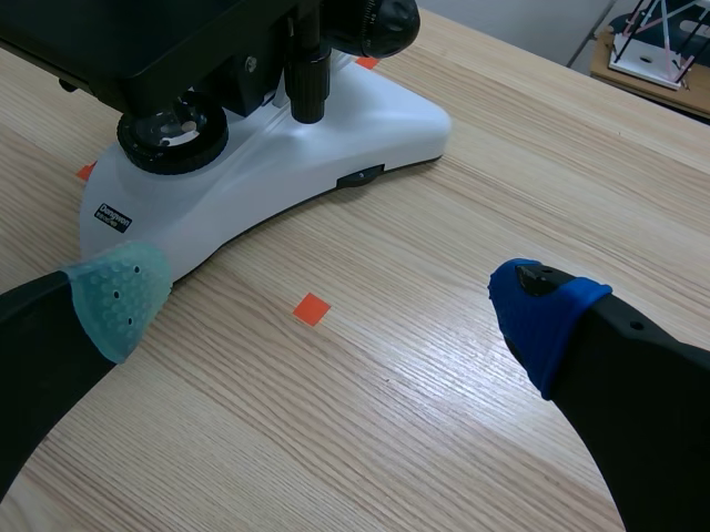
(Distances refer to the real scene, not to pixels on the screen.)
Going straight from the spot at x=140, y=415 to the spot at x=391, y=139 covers 25.6 cm.
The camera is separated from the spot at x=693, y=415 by 6.1 cm.
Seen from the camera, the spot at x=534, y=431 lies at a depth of 27.9 cm.
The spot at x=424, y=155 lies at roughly 36.8 cm from the camera.
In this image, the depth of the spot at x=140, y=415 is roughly 26.1 cm.
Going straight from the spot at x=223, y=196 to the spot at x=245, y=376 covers 11.6 cm.
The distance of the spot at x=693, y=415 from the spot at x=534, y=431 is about 24.3 cm.
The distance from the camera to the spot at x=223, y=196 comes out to 27.5 cm.
